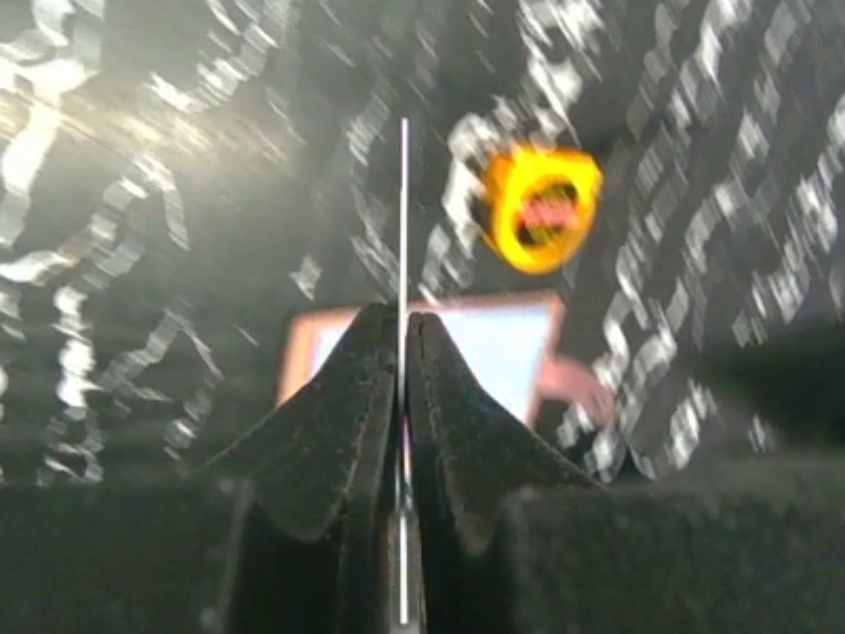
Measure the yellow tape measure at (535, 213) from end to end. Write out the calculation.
True size ≈ 6.2 cm
Opposite edges: (525, 272), (547, 150)
Size in the image = √((547 - 525)² + (272 - 150)²) = 124 px
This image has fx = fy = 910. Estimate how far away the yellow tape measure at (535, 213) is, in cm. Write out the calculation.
Depth = focal length · true size / size in the image = 910 · 6.2 / 124 = 45.5 cm
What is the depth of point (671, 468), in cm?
63.4
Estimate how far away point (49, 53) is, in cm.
31.1
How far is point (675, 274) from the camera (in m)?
0.546
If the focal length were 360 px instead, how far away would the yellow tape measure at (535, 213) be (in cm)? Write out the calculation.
Depth = focal length · true size / size in the image = 360 · 6.2 / 124 = 18.0 cm
